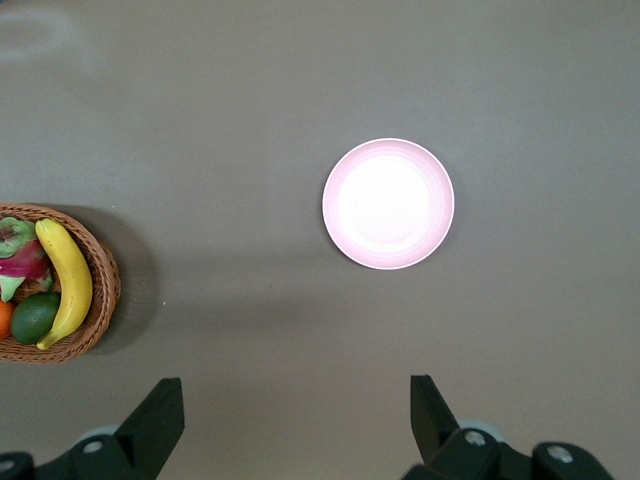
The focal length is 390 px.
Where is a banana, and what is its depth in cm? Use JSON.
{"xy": [61, 247], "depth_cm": 55.6}
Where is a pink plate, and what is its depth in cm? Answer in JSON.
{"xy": [387, 199], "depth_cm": 59.5}
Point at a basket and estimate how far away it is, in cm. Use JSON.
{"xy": [103, 265], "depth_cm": 56.8}
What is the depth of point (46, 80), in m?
0.617
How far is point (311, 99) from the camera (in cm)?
59.5
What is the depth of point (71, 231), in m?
0.575
